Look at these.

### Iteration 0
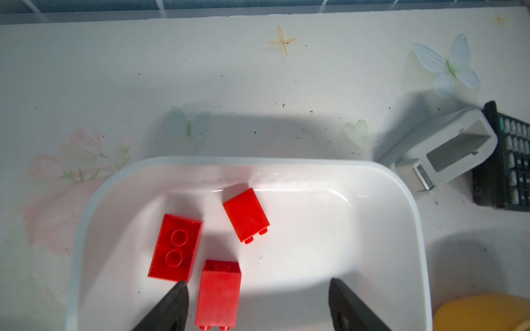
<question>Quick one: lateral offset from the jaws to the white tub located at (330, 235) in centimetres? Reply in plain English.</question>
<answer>Measured left/right from the fingertips, the white tub located at (330, 235) sits 8.0 centimetres to the right.</answer>

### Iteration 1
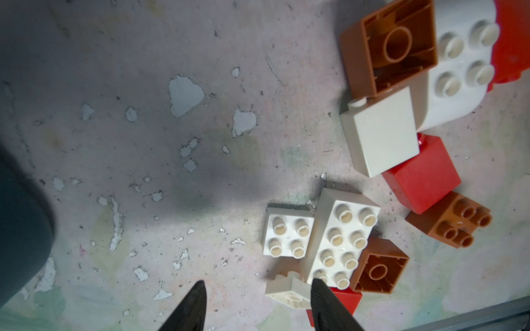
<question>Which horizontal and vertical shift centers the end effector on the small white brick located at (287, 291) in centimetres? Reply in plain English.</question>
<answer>You point straight at the small white brick located at (287, 291) after moving 2.1 centimetres to the right and 3.6 centimetres down.</answer>

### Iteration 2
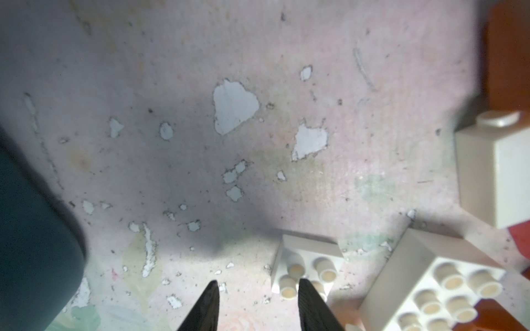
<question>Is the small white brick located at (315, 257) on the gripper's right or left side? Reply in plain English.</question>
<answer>Measured against the claw, the small white brick located at (315, 257) lies right.</answer>

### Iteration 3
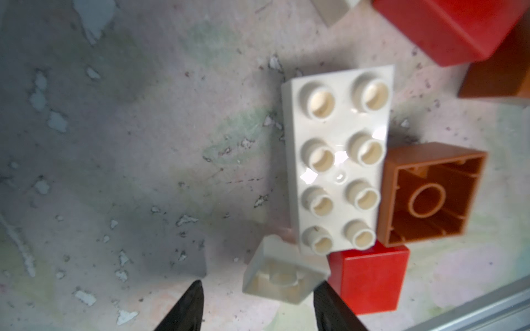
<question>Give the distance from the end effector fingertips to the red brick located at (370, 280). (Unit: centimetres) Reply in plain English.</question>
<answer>Distance from the fingertips to the red brick located at (370, 280): 5.6 centimetres.</answer>
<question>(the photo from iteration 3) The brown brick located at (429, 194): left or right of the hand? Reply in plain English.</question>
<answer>To reach the brown brick located at (429, 194), the hand has to go right.</answer>
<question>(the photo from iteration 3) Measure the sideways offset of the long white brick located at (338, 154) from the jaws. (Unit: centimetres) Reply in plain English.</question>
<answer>The off-center distance of the long white brick located at (338, 154) from the gripper centerline is 2.8 centimetres to the right.</answer>
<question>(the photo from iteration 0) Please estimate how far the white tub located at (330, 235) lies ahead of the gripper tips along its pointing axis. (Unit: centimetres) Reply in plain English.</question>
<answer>The gripper's remaining advance to be level with the white tub located at (330, 235) is 9.3 centimetres.</answer>
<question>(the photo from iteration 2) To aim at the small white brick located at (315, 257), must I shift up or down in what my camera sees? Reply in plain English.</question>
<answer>Judging by the wrist camera, the tool tip reaches alignment with the small white brick located at (315, 257) by moving up.</answer>
